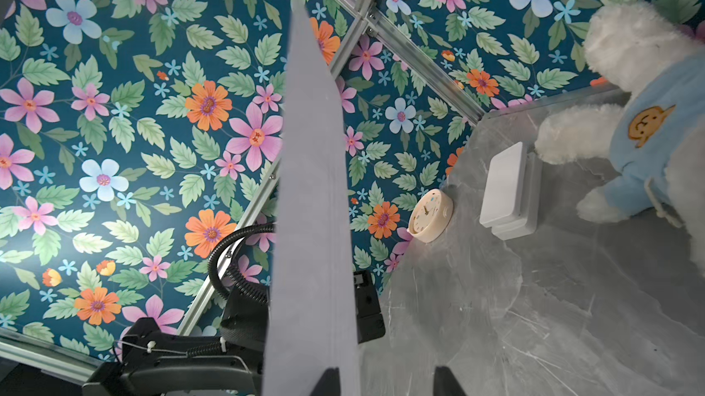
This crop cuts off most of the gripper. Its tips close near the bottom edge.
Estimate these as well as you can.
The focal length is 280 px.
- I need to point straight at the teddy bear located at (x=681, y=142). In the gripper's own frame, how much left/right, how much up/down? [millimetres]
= right: 237, up: 43
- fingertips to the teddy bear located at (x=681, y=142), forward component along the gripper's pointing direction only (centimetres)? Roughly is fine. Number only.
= 16
